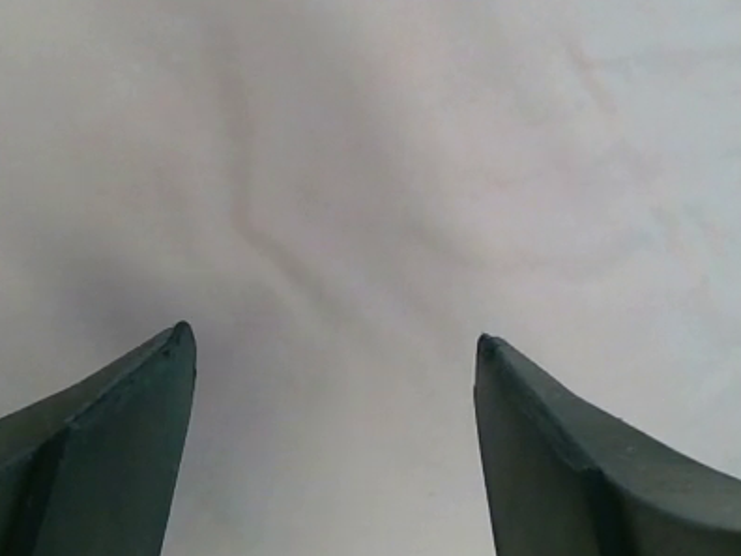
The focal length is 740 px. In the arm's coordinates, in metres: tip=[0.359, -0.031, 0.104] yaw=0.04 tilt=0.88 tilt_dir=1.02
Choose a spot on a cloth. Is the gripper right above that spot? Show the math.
Cloth: at (341, 88)
Going straight down, the gripper lands at: (177, 269)
Gap right in the image ≈ 0.057 m
Gap up in the image ≈ 0.056 m
Image right, in the arm's axes = (cos(yaw), sin(yaw)) = (cos(0.04), sin(0.04)) = (0.999, 0.040)
Image up, in the arm's axes = (-sin(yaw), cos(yaw)) = (-0.040, 0.999)
Move = gap right · image right + gap up · image up = 0.057 · (0.999, 0.040) + 0.056 · (-0.040, 0.999) = (0.055, 0.058) m
Goal = tip + move = (0.359, -0.031) + (0.055, 0.058) = (0.414, 0.027) m
Distance to move = √(0.055² + 0.058²) = 0.080 m
Lined up (within 0.02 m)? 0.080 ≥ 0.02, so no
